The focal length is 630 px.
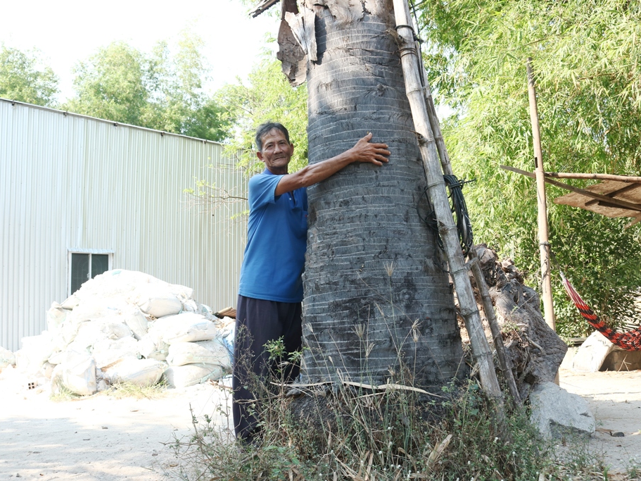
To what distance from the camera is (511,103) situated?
7.57 metres

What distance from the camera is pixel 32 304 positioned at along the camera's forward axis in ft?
37.6

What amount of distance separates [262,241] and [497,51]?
510 centimetres

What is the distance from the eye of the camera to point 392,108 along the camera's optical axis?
10.2ft

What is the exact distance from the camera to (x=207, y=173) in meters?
14.4

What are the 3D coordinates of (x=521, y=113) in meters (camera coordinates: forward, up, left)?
(7.59, 1.52, -2.42)

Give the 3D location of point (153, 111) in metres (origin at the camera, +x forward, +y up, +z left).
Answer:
(26.71, 5.47, 7.08)

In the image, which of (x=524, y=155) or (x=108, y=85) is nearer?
(x=524, y=155)

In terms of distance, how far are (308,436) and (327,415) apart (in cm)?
12

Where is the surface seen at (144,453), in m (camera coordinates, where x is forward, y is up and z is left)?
(4.13, -1.40, 1.16)

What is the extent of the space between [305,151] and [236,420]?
9938mm

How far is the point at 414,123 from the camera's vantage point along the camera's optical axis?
314 centimetres

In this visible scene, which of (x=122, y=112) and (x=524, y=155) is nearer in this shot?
(x=524, y=155)

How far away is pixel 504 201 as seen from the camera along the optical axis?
27.2 feet

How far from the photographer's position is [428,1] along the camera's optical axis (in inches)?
369

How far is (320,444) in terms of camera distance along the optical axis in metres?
2.75

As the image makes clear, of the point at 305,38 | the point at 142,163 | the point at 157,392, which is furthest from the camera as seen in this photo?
the point at 142,163

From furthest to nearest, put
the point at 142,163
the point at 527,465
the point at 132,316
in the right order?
the point at 142,163, the point at 132,316, the point at 527,465

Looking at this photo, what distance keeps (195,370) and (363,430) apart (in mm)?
5215

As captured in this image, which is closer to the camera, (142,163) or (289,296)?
(289,296)

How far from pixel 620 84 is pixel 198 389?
5.69m

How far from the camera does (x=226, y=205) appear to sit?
14.5 m

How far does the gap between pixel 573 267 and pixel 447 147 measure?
2.89 m
